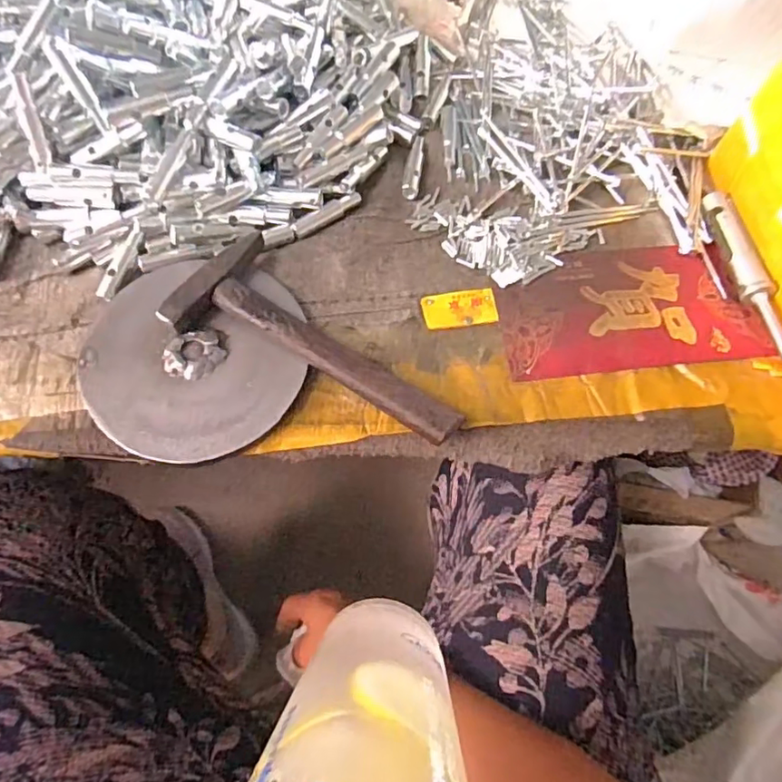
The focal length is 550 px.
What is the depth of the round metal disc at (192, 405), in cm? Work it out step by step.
Edge pixels: (77, 364), (307, 364)
True size parallel to the image plane ≈ 13.3 cm
Size in pixels = 307 - 77 = 230 px
Depth = focal length × true size / size in pixels = 550 × 13.3 / 230 = 31.8 cm
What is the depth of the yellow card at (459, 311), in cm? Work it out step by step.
Edge pixels: (422, 313), (496, 305)
True size parallel to the image plane ≈ 4.7 cm
Size in pixels = √((496 - 422)² + (313 - 305)²) = 74 px
Depth = focal length × true size / size in pixels = 550 × 4.7 / 74 = 34.9 cm
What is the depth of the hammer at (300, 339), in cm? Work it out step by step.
Edge pixels: (222, 251), (437, 445)
True size parallel to the image plane ≈ 16.6 cm
Size in pixels = √((437 - 222)² + (445 - 251)²) = 290 px
Depth = focal length × true size / size in pixels = 550 × 16.6 / 290 = 31.5 cm
